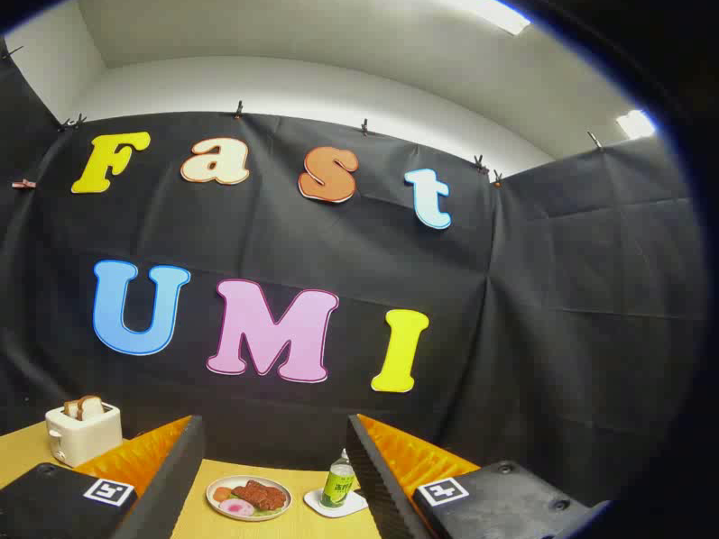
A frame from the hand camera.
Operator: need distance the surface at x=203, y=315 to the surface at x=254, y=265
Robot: around 224 mm
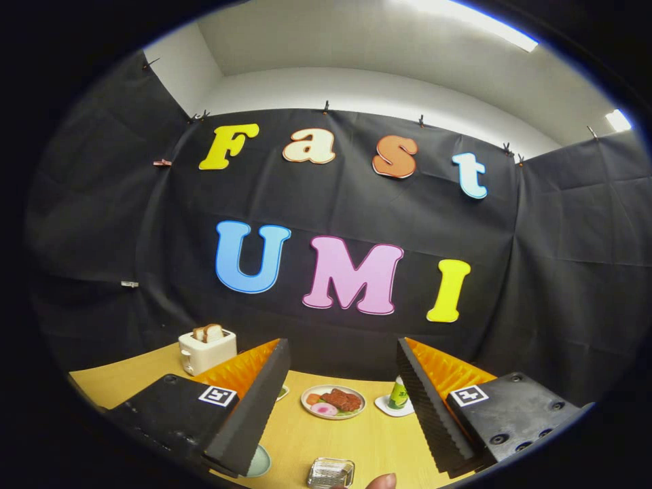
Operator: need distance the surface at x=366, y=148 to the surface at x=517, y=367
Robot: around 1283 mm
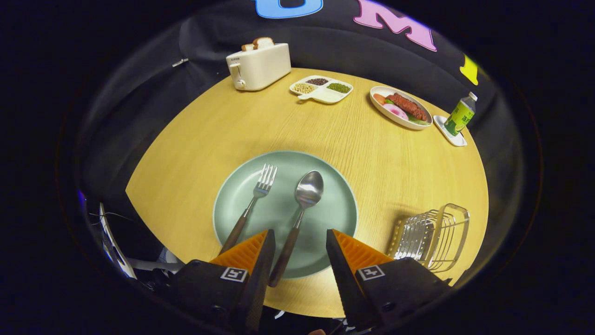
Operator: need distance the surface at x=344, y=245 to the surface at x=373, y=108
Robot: around 395 mm
